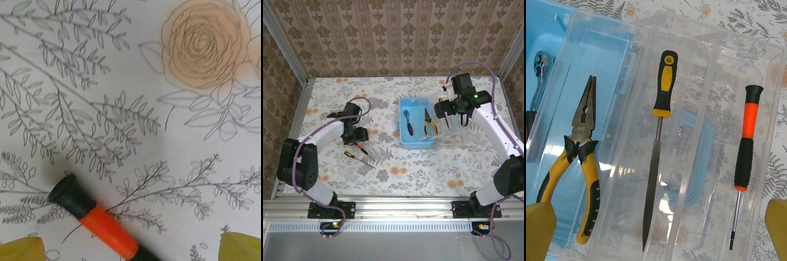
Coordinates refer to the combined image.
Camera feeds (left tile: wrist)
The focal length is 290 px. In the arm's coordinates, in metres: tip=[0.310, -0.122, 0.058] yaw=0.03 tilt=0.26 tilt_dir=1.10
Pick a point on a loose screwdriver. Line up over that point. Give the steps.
Loose screwdriver: pixel (110, 235)
Where the gripper would land: (119, 195)
Gap right in the picture ≈ -0.006 m
Gap up in the picture ≈ -0.018 m
Picture right, in the arm's axes = (cos(yaw), sin(yaw)) = (cos(0.03), sin(0.03)) = (1.000, 0.030)
Picture up, in the arm's axes = (-sin(yaw), cos(yaw)) = (-0.030, 1.000)
Move = gap right × picture right + gap up × picture up = -0.006 × (1.000, 0.030) + (-0.018) × (-0.030, 1.000) = (-0.005, -0.018) m
Target = tip + move = (0.310, -0.122) + (-0.005, -0.018) = (0.305, -0.140) m
Length of the move = √((-0.005)² + (-0.018)²) = 0.019 m
Lined up already (within 0.02 m)? 0.019 < 0.02, so yes
